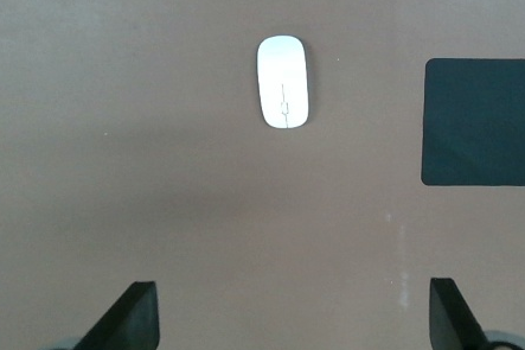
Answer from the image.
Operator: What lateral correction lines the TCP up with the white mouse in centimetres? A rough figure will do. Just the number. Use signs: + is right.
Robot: -4
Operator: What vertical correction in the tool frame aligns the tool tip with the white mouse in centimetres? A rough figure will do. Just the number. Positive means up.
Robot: 7
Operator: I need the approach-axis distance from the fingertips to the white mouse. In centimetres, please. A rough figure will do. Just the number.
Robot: 40
